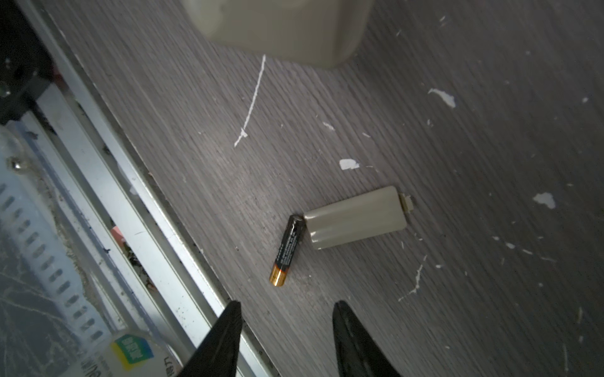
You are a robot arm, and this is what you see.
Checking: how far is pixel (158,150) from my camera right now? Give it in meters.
0.150

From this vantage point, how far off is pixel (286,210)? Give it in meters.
0.139

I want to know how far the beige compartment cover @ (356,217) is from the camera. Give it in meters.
0.125

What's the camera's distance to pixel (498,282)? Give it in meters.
0.123

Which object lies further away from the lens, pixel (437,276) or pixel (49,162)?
pixel (49,162)

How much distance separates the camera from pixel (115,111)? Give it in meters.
0.152

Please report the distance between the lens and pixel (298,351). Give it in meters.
0.148

